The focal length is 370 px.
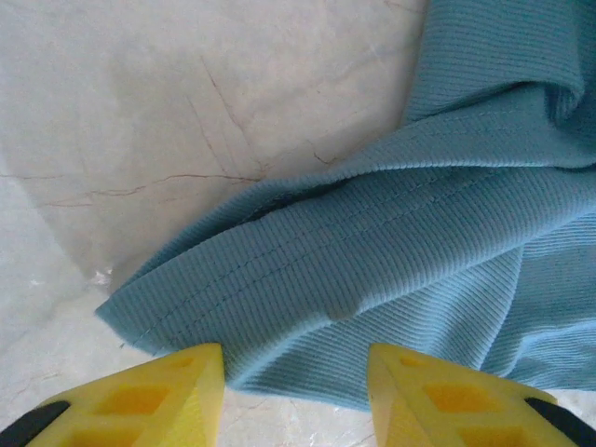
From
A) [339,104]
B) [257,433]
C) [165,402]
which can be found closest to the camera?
[165,402]

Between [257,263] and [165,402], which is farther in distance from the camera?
[257,263]

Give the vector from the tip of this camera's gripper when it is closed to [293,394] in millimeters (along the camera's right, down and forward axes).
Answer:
(0, 18, 21)

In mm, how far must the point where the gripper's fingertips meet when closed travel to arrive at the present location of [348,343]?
29

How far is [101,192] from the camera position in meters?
0.098

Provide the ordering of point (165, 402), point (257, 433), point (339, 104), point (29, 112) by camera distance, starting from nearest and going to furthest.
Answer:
point (165, 402) < point (29, 112) < point (339, 104) < point (257, 433)

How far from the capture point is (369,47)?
0.106 metres

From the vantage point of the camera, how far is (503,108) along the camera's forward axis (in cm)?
10.8

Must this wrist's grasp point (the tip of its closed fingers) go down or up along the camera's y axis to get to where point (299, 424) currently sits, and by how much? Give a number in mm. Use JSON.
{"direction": "down", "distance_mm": 44}

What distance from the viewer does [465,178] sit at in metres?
0.106

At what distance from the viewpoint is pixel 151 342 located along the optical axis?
9.5 cm

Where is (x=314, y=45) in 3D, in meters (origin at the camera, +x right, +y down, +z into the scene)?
(0.006, -0.050, 0.102)

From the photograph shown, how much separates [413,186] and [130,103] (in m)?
0.080

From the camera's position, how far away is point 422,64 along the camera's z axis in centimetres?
10.8

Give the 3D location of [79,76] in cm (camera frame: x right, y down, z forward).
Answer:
(-5.2, -3.6, 8.9)

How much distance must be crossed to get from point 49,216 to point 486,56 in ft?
0.429

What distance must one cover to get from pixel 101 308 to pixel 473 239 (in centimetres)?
10.3

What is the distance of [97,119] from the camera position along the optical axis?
3.65 inches

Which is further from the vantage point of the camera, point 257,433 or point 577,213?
point 257,433

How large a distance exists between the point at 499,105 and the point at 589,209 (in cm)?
4.1

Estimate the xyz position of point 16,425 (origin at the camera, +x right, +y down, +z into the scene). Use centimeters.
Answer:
(-4.4, 3.2, 5.7)

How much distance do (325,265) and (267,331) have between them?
23 mm

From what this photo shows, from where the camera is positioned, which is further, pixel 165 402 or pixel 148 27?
pixel 148 27

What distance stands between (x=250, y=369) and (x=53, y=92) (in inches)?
3.38

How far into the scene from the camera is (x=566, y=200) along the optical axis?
0.105 metres

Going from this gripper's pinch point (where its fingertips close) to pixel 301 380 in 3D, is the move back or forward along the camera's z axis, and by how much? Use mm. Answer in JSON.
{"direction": "forward", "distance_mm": 20}

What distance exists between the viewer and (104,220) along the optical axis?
101 mm
